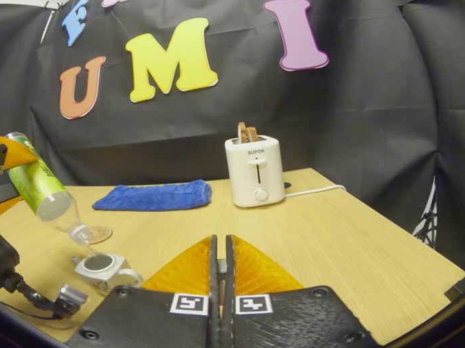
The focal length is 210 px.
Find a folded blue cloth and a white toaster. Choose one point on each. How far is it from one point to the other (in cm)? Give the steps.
Folded blue cloth: at (152, 195), depth: about 58.0 cm
White toaster: at (255, 170), depth: about 46.2 cm
Gap across the image: about 29.4 cm
Depth gap = 58.0 - 46.2 = 11.8 cm
Distance = sqrt(gap across the image^2 + depth gap^2) = sqrt(29.4^2 + 11.8^2) = 31.7 cm
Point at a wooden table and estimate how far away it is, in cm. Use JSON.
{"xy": [330, 245], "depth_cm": 26.3}
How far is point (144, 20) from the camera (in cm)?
74.2
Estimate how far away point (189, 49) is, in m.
0.706
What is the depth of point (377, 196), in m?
0.564
